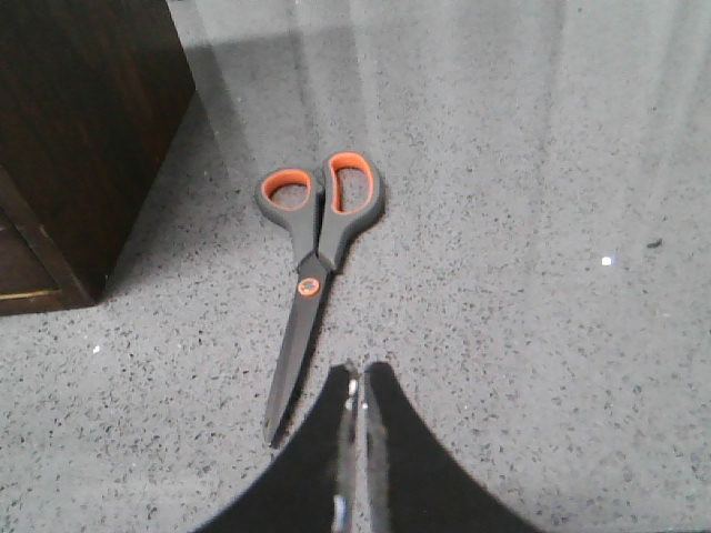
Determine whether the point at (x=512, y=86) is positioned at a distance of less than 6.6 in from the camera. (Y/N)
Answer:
N
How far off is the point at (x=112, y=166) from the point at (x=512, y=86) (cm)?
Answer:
28.6 cm
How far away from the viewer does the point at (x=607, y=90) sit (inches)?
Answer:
15.3 in
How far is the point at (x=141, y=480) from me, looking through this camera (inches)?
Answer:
8.6 in
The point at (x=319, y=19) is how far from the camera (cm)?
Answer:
57.2 cm
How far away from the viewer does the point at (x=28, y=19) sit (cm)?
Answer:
25.4 cm
